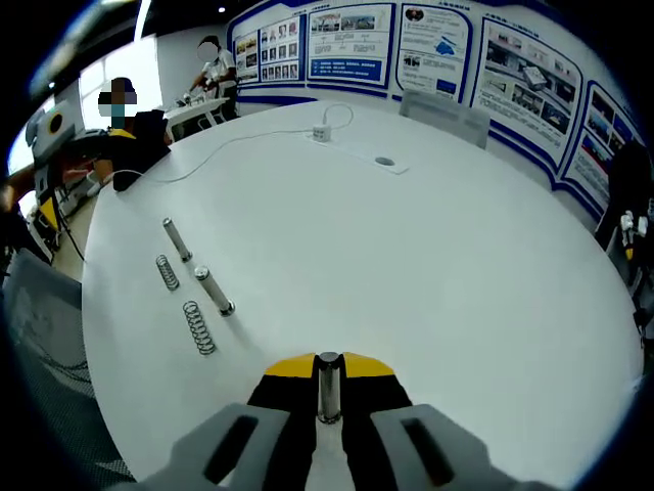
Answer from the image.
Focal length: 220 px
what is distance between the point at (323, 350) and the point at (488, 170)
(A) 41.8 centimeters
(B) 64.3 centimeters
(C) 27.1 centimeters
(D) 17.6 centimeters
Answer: (B) 64.3 centimeters
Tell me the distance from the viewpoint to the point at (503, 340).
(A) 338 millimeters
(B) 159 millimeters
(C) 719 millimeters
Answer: (B) 159 millimeters
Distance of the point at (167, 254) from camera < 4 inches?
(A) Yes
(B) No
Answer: (B) No
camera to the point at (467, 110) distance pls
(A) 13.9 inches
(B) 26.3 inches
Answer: (B) 26.3 inches
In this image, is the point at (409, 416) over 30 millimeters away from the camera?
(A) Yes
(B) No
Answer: (A) Yes
